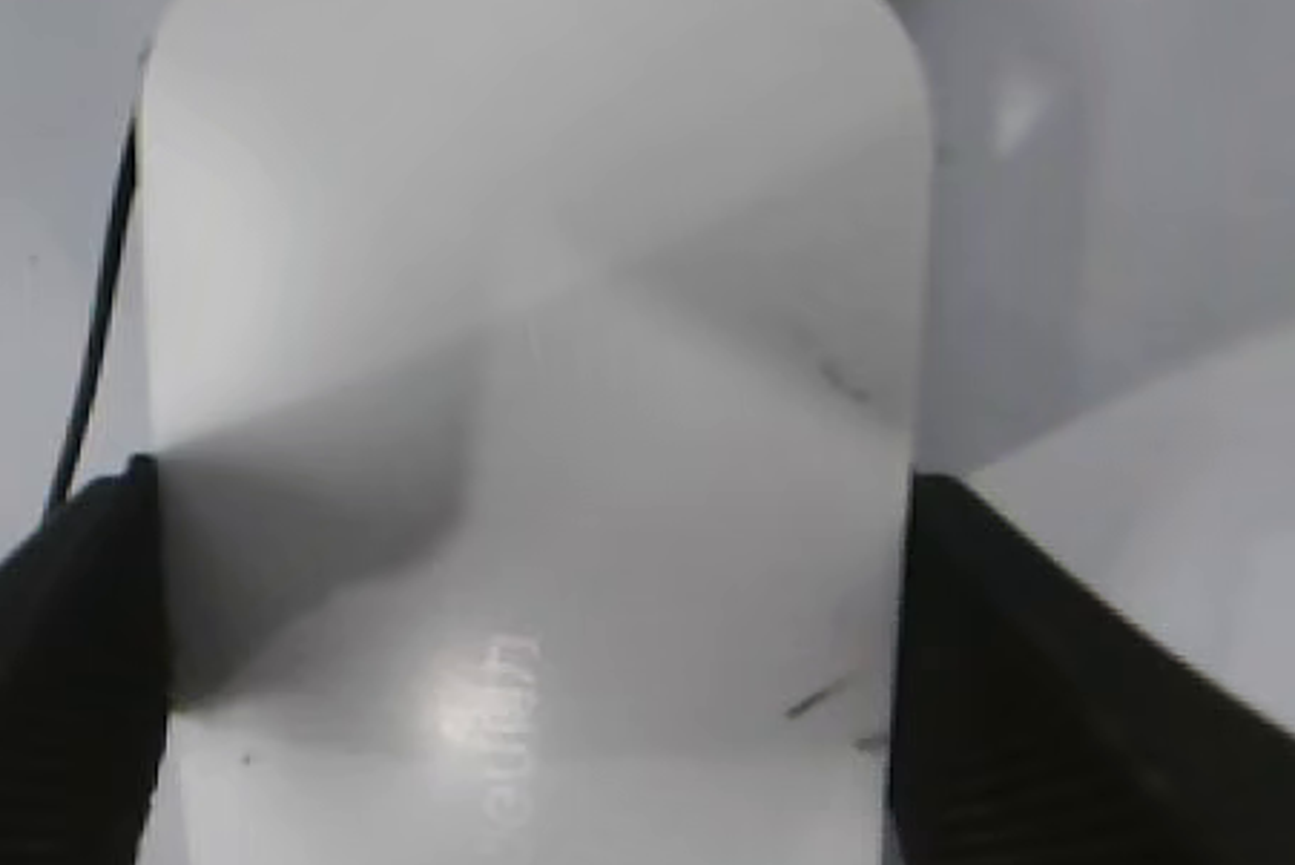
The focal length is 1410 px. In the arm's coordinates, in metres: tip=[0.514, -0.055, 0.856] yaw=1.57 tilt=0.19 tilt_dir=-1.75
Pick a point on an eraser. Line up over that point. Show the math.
Eraser: pixel (526, 469)
Spot straight below the gripper: (518, 567)
Error right in the image ≈ 0.002 m
Error up in the image ≈ 0.016 m
Image right, in the arm's axes = (cos(yaw), sin(yaw)) = (cos(1.57), sin(1.57)) = (0.001, 1.000)
Image up, in the arm's axes = (-sin(yaw), cos(yaw)) = (-1.000, 0.001)
Move = error right × image right + error up × image up = 0.002 × (0.001, 1.000) + 0.016 × (-1.000, 0.001) = (-0.016, 0.002) m
Target = tip + move = (0.514, -0.055) + (-0.016, 0.002) = (0.498, -0.053) m
Distance to move = √((-0.016)² + 0.002²) = 0.016 m
Already lined up (within 0.02 m)? 0.016 < 0.02, so yes
